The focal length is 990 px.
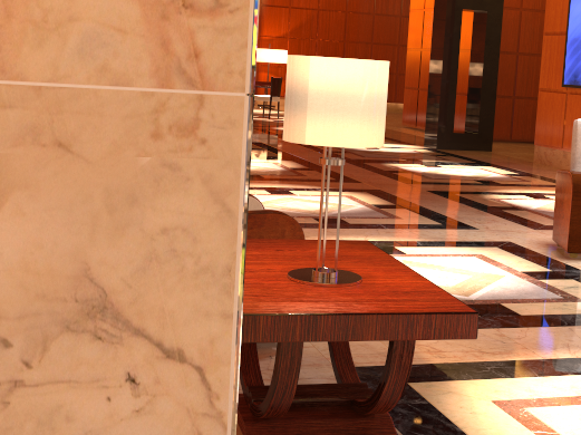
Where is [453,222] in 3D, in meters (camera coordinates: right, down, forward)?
(1.36, 0.04, 8.18)

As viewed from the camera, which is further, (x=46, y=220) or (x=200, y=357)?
(x=200, y=357)

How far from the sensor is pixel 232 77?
62.1 inches

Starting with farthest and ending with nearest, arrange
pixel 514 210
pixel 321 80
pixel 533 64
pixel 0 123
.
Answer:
pixel 533 64, pixel 514 210, pixel 321 80, pixel 0 123

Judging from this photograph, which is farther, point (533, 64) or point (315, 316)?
point (533, 64)

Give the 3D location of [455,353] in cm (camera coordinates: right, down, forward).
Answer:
(74, 61, 442)

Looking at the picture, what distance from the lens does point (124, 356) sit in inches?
63.3

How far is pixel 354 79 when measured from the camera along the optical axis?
306 centimetres

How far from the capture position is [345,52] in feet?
88.1

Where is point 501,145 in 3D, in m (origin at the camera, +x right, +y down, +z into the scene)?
(3.72, -1.27, 17.23)

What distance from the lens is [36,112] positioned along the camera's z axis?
1506mm

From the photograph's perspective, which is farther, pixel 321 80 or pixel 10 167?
pixel 321 80

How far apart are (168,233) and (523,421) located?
2379 mm

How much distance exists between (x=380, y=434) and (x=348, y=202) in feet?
18.7

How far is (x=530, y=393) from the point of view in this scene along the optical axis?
3.92m

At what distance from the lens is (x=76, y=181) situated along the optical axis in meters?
1.54

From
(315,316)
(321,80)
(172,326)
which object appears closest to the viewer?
(172,326)

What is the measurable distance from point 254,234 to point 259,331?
4.66 feet

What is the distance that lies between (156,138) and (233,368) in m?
0.40

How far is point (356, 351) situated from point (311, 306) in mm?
1479

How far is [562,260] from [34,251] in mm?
5698

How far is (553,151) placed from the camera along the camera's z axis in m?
13.7

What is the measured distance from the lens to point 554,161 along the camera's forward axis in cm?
1369
